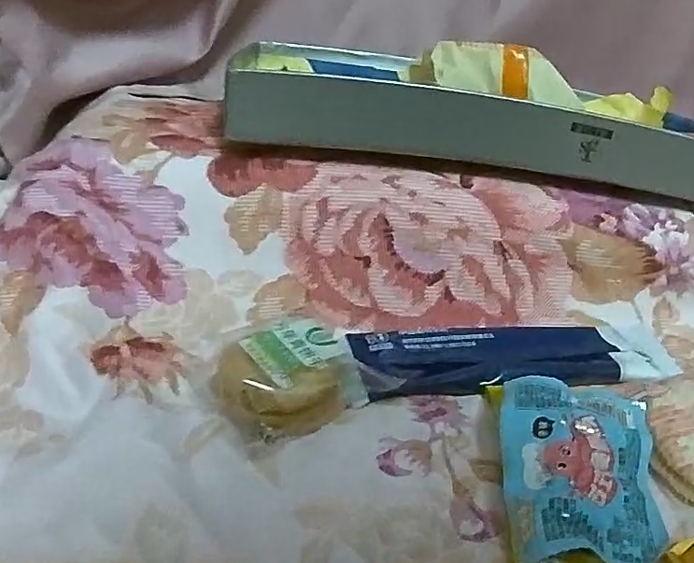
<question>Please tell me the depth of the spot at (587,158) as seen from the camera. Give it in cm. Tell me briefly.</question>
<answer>The scene depth at the spot at (587,158) is 34.4 cm.</answer>
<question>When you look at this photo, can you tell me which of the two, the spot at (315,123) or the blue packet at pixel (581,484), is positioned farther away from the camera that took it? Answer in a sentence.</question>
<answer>Of the pair the spot at (315,123) and the blue packet at pixel (581,484), the one farther out is the spot at (315,123).</answer>
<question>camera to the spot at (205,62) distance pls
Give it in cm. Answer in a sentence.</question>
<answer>From the viewpoint of this photo, the spot at (205,62) is 52.2 cm away.</answer>
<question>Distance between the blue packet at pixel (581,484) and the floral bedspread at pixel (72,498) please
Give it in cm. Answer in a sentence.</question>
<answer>The distance of the blue packet at pixel (581,484) from the floral bedspread at pixel (72,498) is about 17.7 cm.</answer>
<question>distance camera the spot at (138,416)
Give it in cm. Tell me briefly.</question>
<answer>The depth of the spot at (138,416) is 24.9 cm.</answer>
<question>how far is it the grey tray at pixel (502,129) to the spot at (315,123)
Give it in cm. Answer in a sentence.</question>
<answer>The spot at (315,123) lies at a distance from the grey tray at pixel (502,129) of about 9.0 cm.</answer>
